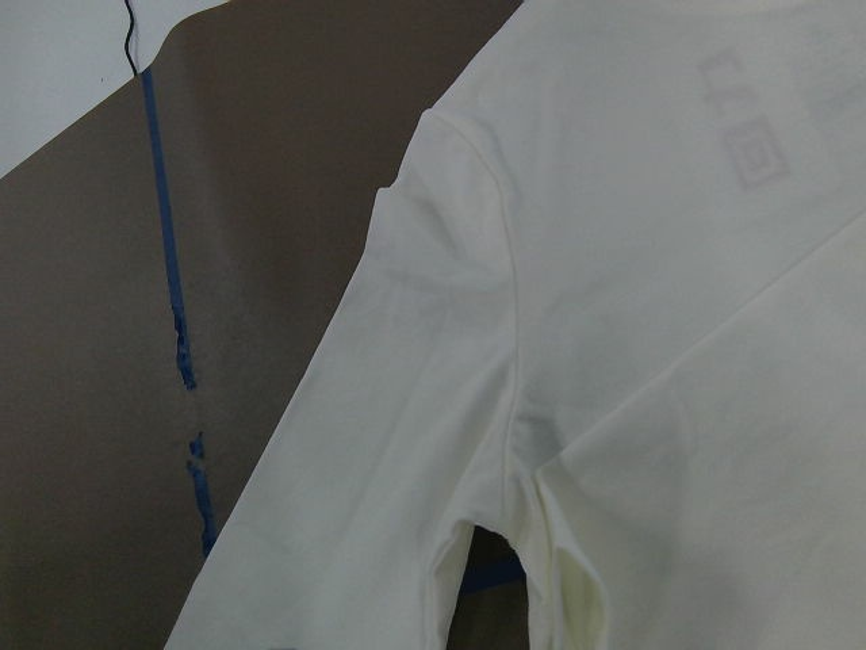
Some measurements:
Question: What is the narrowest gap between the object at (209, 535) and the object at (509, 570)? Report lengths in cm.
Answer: 15 centimeters

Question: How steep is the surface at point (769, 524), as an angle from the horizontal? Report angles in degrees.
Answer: 5°

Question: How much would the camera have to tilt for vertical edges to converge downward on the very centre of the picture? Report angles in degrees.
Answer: 29°

